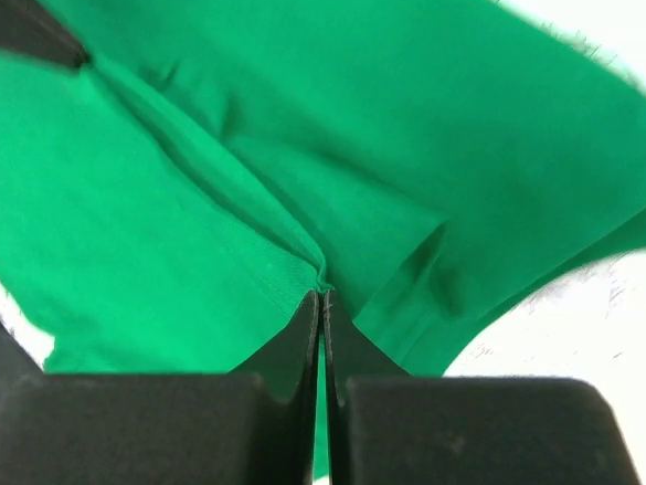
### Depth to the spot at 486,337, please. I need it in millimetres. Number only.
206

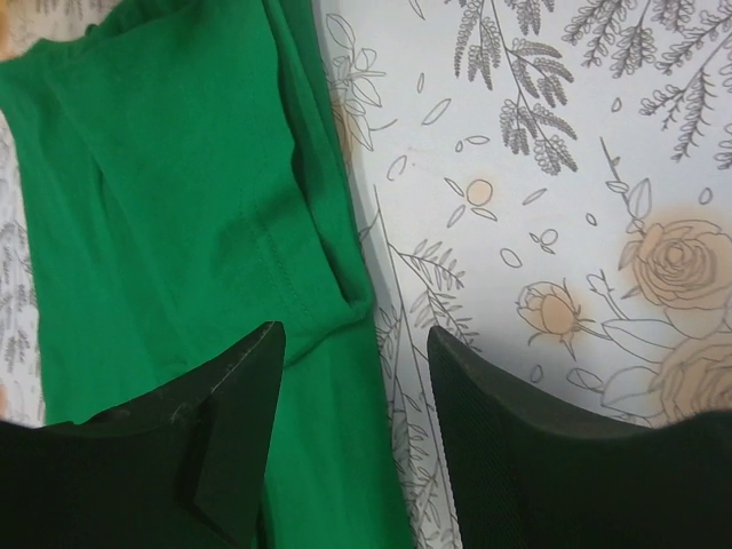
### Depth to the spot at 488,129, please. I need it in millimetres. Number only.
157

